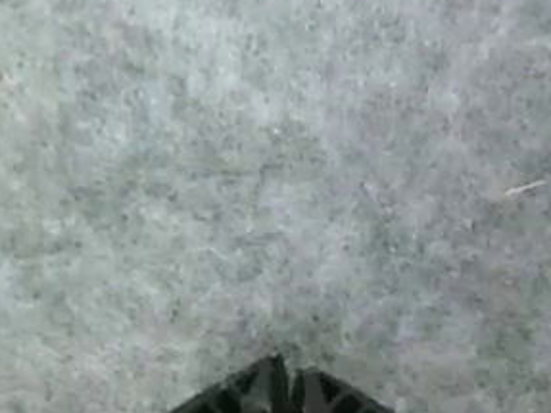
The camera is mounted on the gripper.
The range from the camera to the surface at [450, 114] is 15.3 cm.
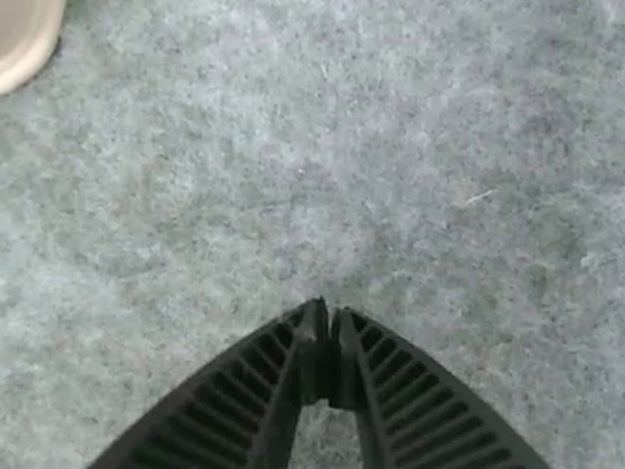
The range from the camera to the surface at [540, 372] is 15.1 cm.
